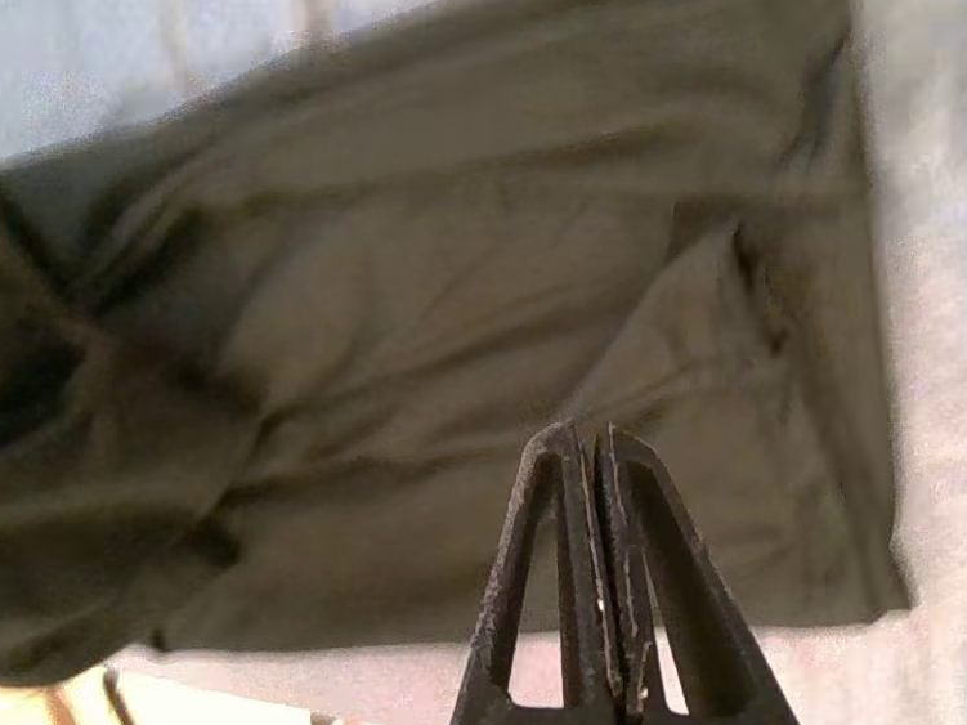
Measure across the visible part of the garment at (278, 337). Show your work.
Real span ≈ 24.5 cm
Edges: (258, 73), (302, 646)
Span in pixels = √((302 - 258)² + (646 - 73)²) = 575 px
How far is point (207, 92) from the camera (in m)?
0.313
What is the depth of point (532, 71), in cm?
24.9
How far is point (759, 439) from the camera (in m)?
0.266
